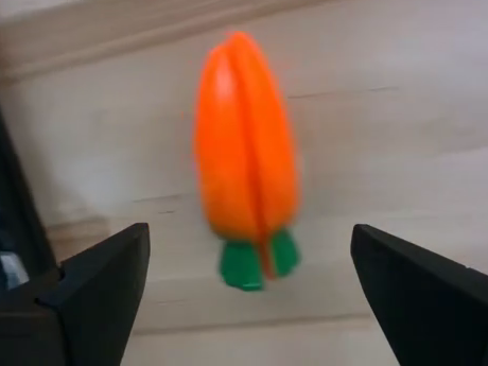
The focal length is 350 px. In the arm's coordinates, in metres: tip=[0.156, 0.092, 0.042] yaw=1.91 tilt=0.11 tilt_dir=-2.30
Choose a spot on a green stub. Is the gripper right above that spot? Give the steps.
Green stub: at (241, 266)
Spot straight below the gripper: (250, 216)
Gap right in the picture: about -0.003 m
Gap up in the picture: about -0.023 m
Picture right, in the arm's axes = (cos(yaw), sin(yaw)) = (cos(1.91), sin(1.91)) = (-0.333, 0.943)
Picture up, in the arm's axes = (-sin(yaw), cos(yaw)) = (-0.943, -0.333)
Move = gap right * picture right + gap up * picture up = -0.003 * (-0.333, 0.943) + (-0.023) * (-0.943, -0.333) = (0.023, 0.005) m
New position = tip + move = (0.156, 0.092) + (0.023, 0.005) = (0.179, 0.097) m
Distance to move = sqrt(0.023^2 + 0.005^2) = 0.024 m
Lined up (within 0.02 m)? 0.024 >= 0.02, so no
